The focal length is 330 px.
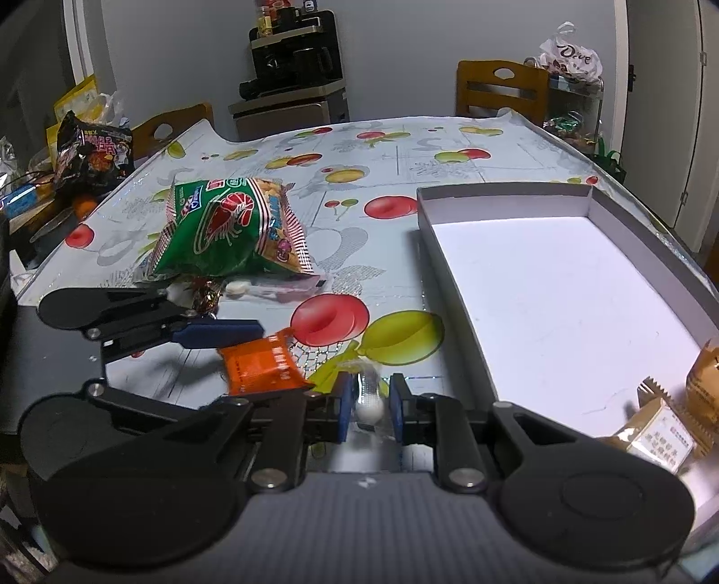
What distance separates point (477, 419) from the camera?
3.47 inches

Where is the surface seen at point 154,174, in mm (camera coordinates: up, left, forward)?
(256, 432, 550)

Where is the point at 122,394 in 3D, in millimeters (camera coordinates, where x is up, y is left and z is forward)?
(-39, 99, 106)

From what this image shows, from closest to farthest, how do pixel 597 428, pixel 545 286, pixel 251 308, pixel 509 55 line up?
pixel 597 428 < pixel 545 286 < pixel 251 308 < pixel 509 55

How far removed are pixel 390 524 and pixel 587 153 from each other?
160.8 cm

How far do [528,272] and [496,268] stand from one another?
2.6 centimetres

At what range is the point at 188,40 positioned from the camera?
1.150 metres

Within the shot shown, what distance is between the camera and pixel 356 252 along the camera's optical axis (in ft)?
0.949

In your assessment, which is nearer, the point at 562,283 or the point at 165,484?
the point at 165,484

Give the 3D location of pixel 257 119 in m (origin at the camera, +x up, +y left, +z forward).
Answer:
(0.695, 0.419, 1.111)

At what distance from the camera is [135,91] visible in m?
1.318

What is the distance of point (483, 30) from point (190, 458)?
1.619 metres

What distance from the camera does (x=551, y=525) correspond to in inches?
1.49

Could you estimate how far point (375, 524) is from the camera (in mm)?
44

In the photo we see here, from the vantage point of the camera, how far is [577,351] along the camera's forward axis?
17.6 centimetres

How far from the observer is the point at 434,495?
0.165 ft

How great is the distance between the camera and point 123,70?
48.05 inches

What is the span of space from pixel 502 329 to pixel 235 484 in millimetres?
187

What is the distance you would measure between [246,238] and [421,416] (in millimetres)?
197

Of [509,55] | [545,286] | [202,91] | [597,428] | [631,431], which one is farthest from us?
[202,91]

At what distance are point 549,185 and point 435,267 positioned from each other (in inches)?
6.25

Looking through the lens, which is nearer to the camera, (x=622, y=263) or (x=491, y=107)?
(x=622, y=263)

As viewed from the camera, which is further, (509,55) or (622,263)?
(509,55)
